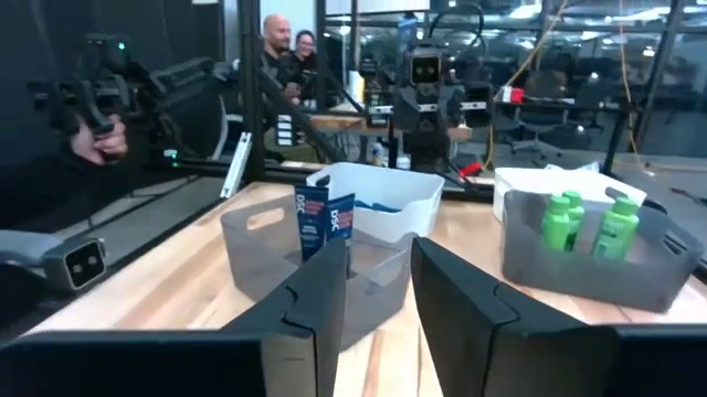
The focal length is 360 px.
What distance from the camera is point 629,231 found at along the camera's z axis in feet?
1.442

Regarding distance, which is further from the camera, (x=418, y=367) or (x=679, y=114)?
(x=679, y=114)

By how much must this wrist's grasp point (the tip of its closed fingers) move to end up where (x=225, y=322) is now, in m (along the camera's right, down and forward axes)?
(-0.136, 0.109, 0.249)

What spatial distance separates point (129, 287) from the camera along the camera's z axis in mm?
405

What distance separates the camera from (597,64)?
4.006 meters

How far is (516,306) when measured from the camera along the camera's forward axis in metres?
0.067

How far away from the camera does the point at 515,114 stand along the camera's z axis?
427.1cm

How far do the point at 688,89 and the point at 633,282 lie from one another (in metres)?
5.230

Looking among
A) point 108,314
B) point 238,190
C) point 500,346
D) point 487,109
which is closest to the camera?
point 500,346

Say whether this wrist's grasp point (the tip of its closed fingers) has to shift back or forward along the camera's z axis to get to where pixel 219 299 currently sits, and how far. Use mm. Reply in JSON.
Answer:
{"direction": "forward", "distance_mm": 284}

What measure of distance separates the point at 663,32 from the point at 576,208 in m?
5.014

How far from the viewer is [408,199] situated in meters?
0.610

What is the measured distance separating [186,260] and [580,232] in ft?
1.714

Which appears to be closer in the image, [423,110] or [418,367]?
[418,367]

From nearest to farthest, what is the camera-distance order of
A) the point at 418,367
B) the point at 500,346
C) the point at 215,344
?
1. the point at 215,344
2. the point at 500,346
3. the point at 418,367

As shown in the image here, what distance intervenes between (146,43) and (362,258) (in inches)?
107.88

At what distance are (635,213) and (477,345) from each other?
55.5cm

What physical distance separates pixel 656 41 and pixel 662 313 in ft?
16.492

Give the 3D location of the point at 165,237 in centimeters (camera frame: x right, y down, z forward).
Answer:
(-27.1, 6.2, 52.2)

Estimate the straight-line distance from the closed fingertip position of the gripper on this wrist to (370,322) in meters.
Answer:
0.259

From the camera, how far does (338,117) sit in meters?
1.811

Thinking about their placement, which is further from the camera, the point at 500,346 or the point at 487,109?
the point at 487,109

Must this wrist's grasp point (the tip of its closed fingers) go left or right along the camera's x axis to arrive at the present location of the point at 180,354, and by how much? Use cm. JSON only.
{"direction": "left", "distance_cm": 2.8}

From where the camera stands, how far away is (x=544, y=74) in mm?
4092

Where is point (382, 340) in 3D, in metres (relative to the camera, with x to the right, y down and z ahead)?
(0.030, 0.139, 0.343)

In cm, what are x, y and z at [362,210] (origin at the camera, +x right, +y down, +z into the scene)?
(1.6, 2.0, 50.6)

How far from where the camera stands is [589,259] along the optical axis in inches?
15.67
